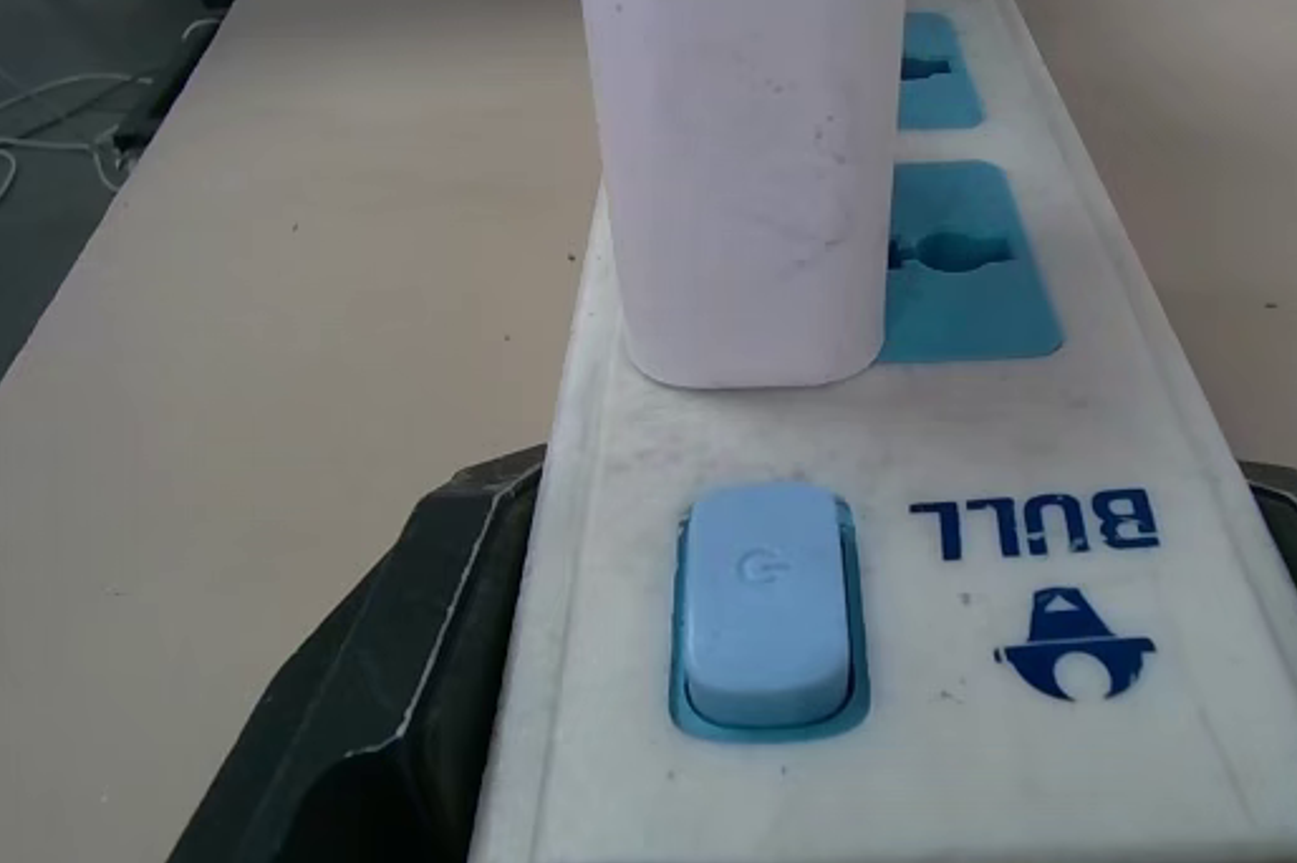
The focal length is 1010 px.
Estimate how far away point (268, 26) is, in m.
0.235
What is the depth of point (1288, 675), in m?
0.064
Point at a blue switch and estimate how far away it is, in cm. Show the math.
Position in the image: (768, 604)
Opposite edges: (765, 485), (765, 727)
Apparent span = 727 − 485 = 242 px
Actual span ≈ 1.7 cm
Distance = focal length × actual span / apparent span = 1010 × 1.7 / 242 = 7.1 cm
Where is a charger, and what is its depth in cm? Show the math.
Position in the image: (743, 79)
Opposite edges: (594, 82), (899, 82)
Apparent span = 899 − 594 = 305 px
Actual span ≈ 2.1 cm
Distance = focal length × actual span / apparent span = 1010 × 2.1 / 305 = 7.0 cm
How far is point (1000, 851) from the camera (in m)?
0.057
